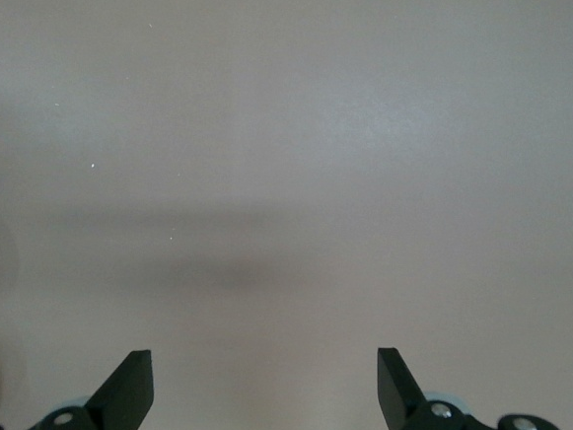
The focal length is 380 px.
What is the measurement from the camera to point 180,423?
0.629 meters

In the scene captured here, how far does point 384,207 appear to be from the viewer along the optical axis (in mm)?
560

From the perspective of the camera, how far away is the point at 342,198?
22.11 inches

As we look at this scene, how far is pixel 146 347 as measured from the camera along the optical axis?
61.2 cm

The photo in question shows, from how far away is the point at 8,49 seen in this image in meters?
0.556

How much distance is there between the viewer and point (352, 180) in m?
0.557

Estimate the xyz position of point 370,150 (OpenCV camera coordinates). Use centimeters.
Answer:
(12.1, -9.3, 54.9)

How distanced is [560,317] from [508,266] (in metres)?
0.115

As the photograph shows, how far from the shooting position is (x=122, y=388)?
0.122 meters

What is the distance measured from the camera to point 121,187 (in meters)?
0.577

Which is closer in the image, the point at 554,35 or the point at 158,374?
the point at 554,35

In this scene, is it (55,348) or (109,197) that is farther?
(55,348)

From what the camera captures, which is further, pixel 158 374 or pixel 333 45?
pixel 158 374

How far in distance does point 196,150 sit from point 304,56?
20.4 cm

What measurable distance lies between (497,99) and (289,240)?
0.357 meters

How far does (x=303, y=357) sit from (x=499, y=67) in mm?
514

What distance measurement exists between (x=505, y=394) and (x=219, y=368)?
45.5cm

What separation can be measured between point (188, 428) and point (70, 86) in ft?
1.868

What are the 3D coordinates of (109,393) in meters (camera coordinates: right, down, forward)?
(-0.054, 0.055, 0.117)

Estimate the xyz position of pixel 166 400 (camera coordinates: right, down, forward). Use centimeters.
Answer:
(-19.8, 30.5, 62.4)

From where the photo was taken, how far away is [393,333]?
0.587m
